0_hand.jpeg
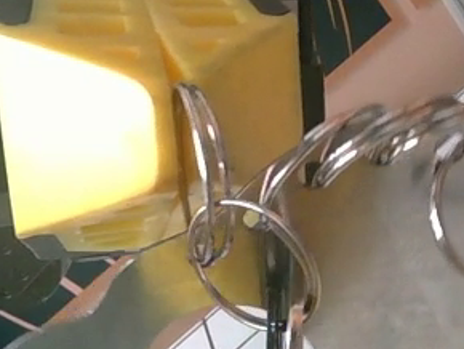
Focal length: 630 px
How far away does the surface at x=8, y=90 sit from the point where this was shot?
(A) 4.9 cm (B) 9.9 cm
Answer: B
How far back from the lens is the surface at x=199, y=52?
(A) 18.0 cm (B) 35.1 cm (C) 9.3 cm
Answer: C
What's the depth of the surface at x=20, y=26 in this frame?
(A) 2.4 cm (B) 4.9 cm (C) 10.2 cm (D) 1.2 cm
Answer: C
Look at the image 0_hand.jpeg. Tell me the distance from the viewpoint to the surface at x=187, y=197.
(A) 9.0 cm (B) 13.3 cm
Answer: A
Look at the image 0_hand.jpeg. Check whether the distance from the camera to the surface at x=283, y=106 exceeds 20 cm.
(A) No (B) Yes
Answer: A
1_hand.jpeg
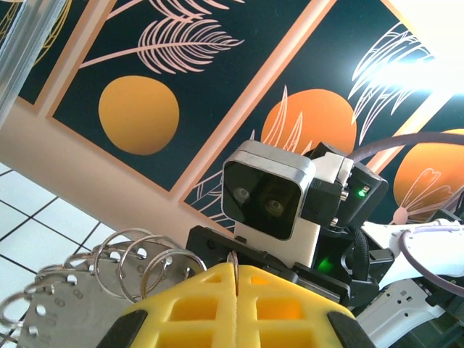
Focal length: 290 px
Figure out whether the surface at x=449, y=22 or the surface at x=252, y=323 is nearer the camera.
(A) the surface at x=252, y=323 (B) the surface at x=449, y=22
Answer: A
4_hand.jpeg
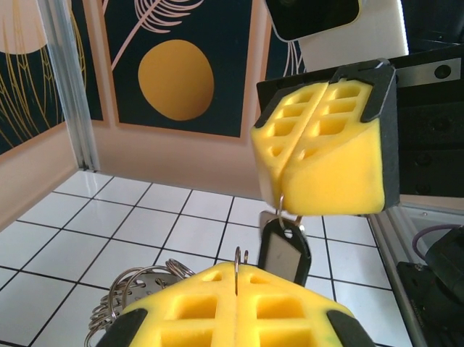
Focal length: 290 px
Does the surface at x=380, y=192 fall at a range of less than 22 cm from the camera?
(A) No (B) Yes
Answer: B
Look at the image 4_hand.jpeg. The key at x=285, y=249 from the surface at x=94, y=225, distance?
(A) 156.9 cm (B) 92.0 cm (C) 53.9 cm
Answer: C
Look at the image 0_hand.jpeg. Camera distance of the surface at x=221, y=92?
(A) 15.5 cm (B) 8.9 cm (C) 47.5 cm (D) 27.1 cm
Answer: B
